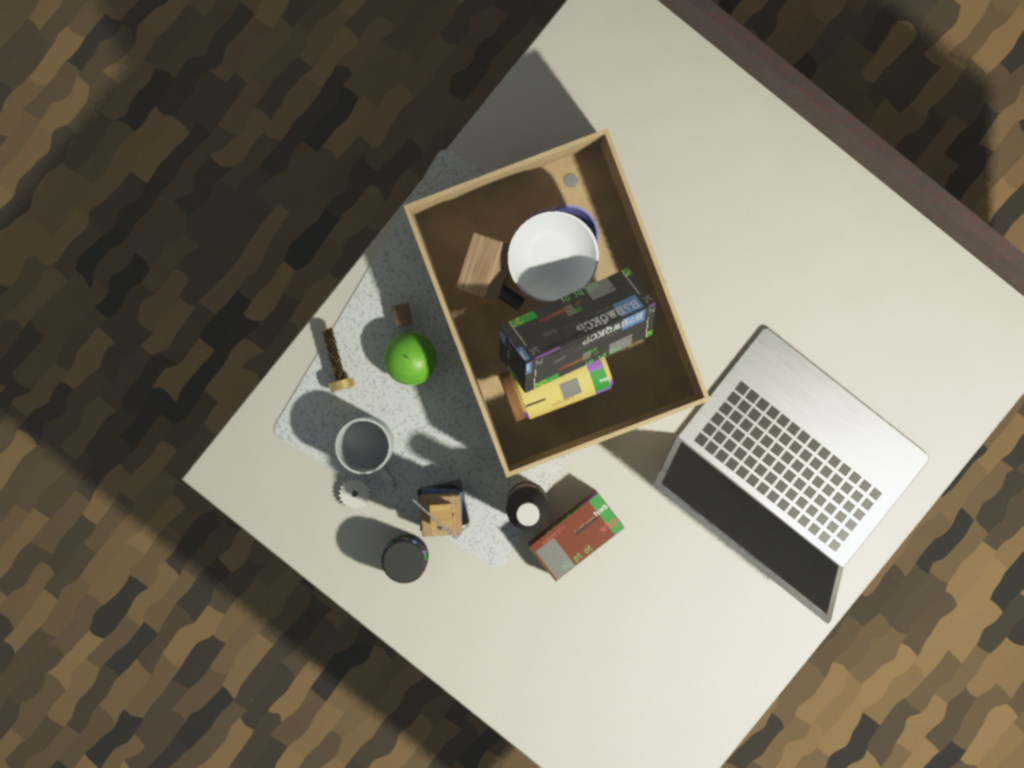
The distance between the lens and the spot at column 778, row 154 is 10.5 ft.
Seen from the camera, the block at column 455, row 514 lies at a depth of 10.0 ft.
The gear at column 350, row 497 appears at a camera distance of 10.5 ft.
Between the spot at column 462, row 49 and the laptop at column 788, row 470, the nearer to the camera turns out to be the laptop at column 788, row 470.
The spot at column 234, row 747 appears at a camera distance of 12.6 ft.
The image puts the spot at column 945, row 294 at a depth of 10.5 ft.
